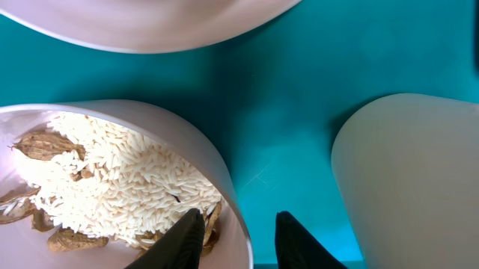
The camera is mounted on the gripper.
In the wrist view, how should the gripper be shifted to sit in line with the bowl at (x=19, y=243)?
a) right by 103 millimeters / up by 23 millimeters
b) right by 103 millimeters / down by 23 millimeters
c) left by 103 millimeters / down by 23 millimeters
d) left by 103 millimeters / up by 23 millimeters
c
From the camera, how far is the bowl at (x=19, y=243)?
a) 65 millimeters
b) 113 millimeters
b
